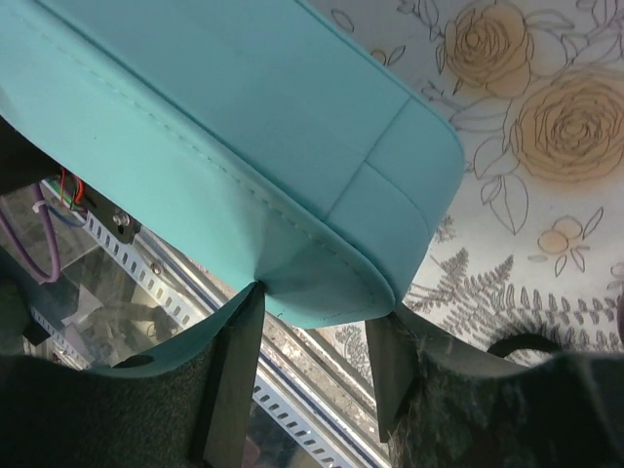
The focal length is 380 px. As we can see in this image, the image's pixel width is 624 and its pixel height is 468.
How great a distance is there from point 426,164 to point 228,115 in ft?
0.168

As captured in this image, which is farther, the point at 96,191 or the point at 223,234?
the point at 96,191

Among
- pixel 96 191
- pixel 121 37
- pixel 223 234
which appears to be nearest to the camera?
pixel 121 37

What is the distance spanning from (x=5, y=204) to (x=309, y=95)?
0.482 m

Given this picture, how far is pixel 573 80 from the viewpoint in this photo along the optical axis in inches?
4.72

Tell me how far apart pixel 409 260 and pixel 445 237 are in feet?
0.265

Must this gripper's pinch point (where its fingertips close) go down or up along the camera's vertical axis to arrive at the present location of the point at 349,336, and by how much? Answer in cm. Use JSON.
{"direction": "down", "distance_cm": 4.3}

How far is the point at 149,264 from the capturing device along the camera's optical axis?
31.9 centimetres

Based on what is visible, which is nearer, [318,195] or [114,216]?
[318,195]

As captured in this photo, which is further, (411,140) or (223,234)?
(223,234)

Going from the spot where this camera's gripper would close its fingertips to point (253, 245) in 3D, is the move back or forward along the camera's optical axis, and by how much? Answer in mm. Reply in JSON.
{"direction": "back", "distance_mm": 31}

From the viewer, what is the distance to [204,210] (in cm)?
11.9

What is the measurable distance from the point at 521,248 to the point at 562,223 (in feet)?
0.060

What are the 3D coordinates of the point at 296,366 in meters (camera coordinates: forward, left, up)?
(0.286, 0.014, -0.096)

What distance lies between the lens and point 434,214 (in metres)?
0.101

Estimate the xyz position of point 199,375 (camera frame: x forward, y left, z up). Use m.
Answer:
(0.066, 0.020, -0.024)

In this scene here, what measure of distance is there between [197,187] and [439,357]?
3.00 inches

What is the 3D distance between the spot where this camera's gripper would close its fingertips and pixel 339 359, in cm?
12.4

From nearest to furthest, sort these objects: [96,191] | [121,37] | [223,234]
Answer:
[121,37], [223,234], [96,191]

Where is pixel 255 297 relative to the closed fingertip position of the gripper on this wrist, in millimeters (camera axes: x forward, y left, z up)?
(-26, 18, -1)

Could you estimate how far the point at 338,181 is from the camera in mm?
92

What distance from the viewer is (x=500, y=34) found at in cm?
12.4

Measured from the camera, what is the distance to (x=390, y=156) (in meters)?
0.097

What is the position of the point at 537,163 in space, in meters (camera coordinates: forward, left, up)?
(0.137, -0.081, 0.027)

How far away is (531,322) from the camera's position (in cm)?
17.0

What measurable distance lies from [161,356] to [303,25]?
0.086 m

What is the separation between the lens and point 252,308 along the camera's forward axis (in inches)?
4.53
